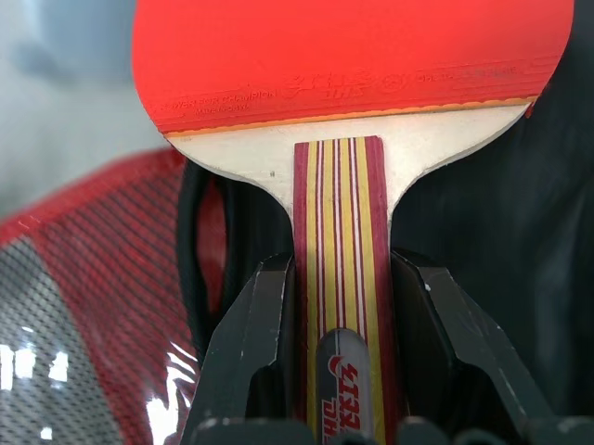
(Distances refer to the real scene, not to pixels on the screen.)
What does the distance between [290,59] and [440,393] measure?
3.82 inches

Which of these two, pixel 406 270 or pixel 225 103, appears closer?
pixel 406 270

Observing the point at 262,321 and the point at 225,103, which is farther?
the point at 225,103

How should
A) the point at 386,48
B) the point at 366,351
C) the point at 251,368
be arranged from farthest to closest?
1. the point at 386,48
2. the point at 366,351
3. the point at 251,368

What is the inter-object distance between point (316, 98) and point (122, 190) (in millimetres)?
106

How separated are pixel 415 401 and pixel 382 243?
0.035 m

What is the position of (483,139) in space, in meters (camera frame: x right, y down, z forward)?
(0.053, -0.023, 0.101)

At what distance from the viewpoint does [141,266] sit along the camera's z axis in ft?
0.512

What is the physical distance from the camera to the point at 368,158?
0.322 ft

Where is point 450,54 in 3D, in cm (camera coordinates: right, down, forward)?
(4.5, -4.8, 10.4)

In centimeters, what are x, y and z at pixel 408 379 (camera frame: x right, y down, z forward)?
(2.4, 3.3, 7.6)

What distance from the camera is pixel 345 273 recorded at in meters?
0.086

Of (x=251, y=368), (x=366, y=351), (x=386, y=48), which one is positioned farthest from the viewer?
(x=386, y=48)

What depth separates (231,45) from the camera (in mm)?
115

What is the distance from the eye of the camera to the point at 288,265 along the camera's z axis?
85mm

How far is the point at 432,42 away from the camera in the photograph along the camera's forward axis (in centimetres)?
10.5

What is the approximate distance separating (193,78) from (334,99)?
46mm

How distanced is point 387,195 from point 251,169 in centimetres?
3.9

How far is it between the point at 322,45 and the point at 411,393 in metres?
0.097

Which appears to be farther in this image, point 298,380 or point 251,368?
point 298,380

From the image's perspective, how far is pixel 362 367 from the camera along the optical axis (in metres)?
0.078

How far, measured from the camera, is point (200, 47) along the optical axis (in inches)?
4.61

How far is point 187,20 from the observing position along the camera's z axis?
0.392ft
